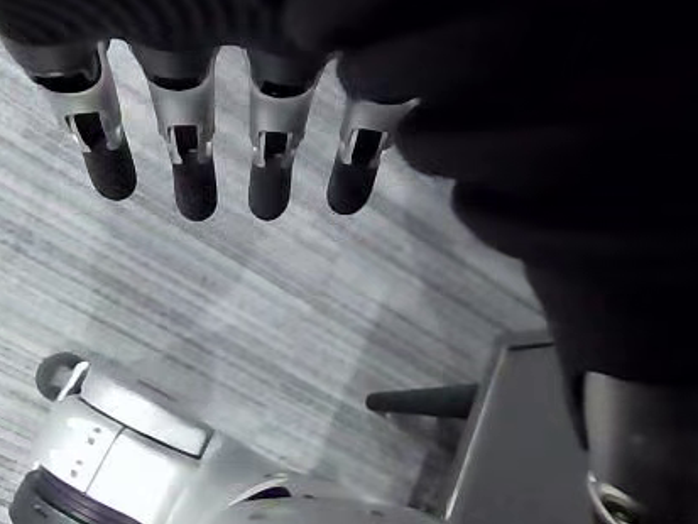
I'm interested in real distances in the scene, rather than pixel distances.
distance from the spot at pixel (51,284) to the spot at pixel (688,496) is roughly 610 mm
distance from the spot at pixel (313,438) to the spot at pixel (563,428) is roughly 358 mm
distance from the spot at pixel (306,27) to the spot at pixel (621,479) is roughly 79 mm
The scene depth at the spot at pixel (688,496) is 76 mm.
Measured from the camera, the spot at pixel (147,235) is 599 mm away.
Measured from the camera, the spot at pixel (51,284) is 550 mm away.
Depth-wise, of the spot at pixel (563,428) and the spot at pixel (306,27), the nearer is the spot at pixel (306,27).
